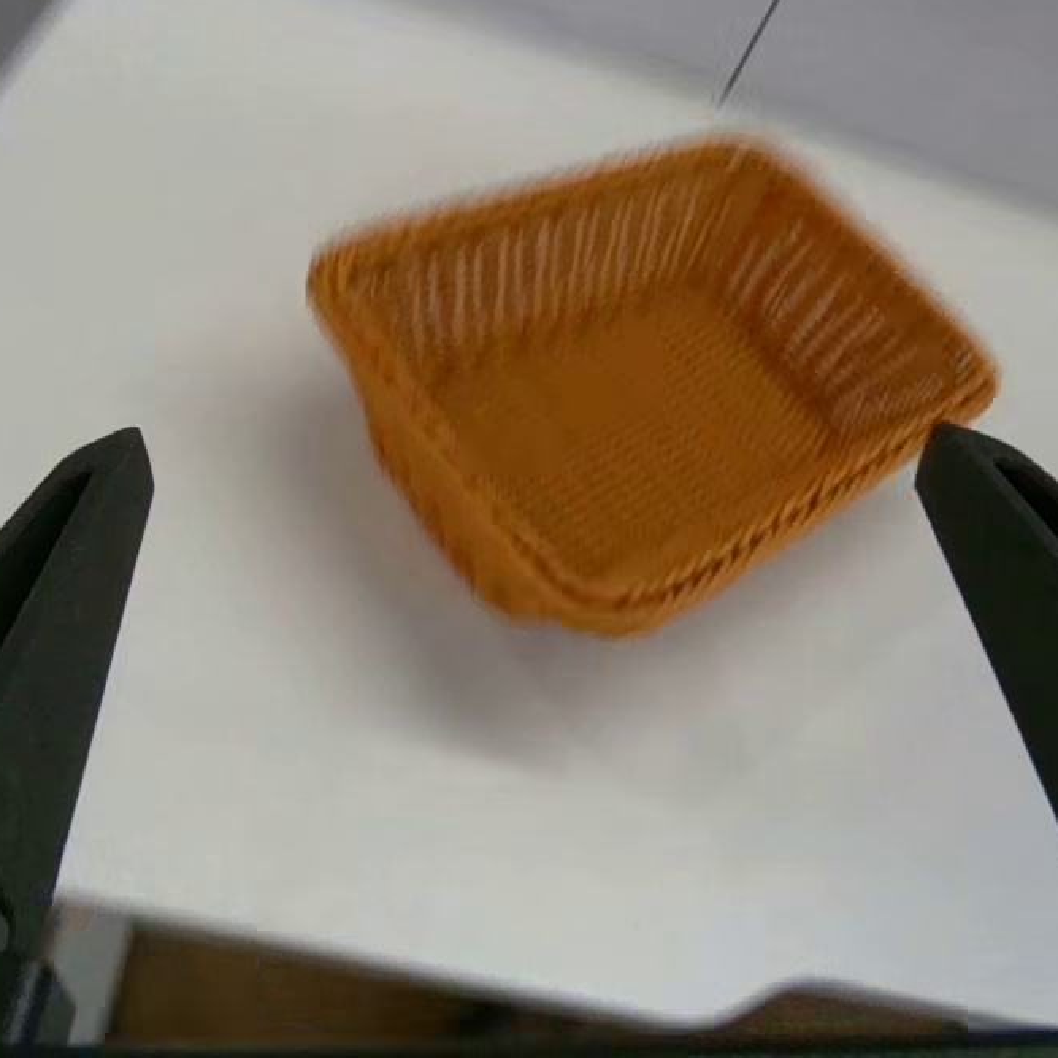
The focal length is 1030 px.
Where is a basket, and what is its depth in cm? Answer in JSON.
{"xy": [654, 357], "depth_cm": 52.1}
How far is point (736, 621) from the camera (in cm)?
45.6
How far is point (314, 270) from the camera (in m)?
0.385
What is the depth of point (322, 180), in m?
0.508
